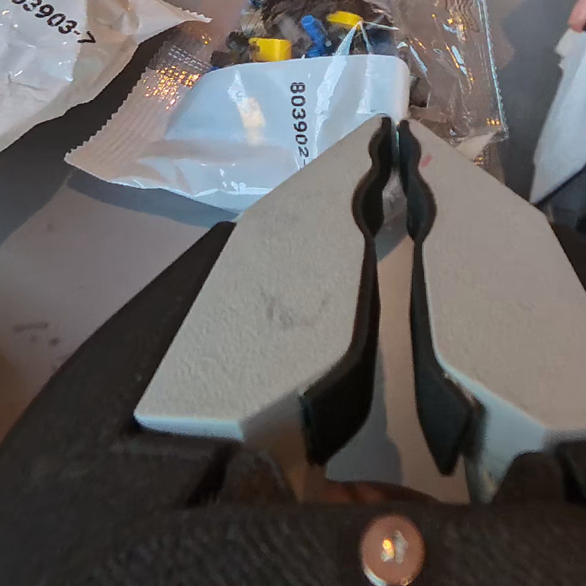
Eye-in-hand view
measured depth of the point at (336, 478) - 17.3 cm
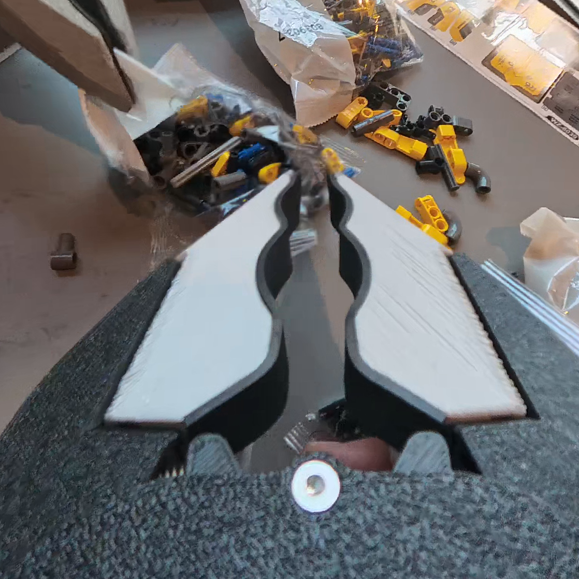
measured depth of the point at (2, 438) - 6.8 cm
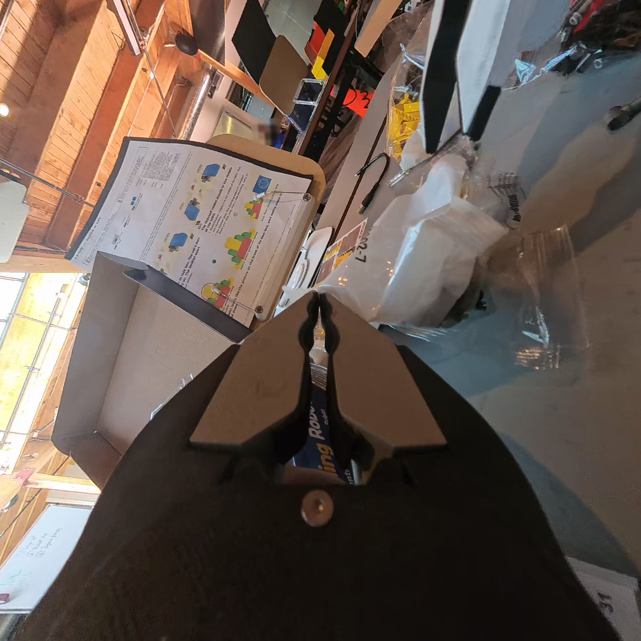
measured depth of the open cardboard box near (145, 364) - 40.3 cm
